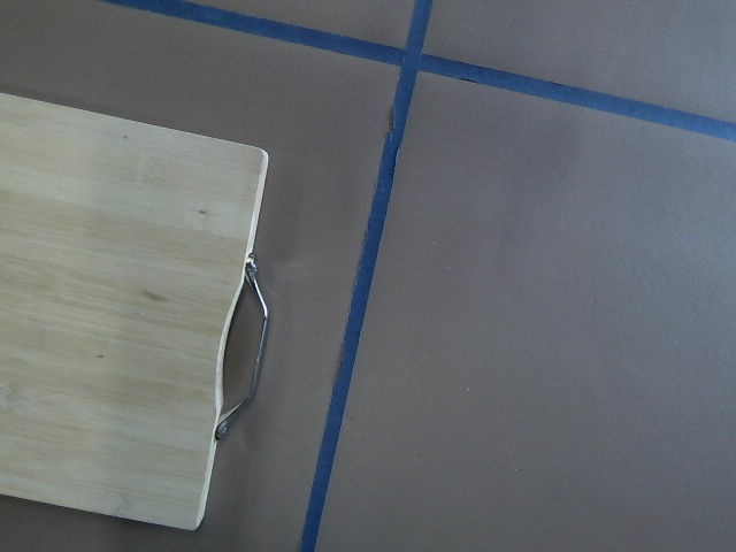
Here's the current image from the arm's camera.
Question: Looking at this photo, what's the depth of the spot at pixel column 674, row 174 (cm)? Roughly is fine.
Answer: Approximately 33 centimeters

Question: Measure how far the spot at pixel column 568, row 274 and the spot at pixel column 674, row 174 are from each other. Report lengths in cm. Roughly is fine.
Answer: Approximately 9 centimeters

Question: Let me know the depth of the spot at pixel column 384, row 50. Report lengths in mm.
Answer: Approximately 324 millimeters

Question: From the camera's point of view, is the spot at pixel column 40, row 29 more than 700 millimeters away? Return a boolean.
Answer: False

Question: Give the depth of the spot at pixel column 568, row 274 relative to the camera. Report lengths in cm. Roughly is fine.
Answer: Approximately 34 centimeters

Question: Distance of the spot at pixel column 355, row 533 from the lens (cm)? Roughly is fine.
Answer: Approximately 35 centimeters

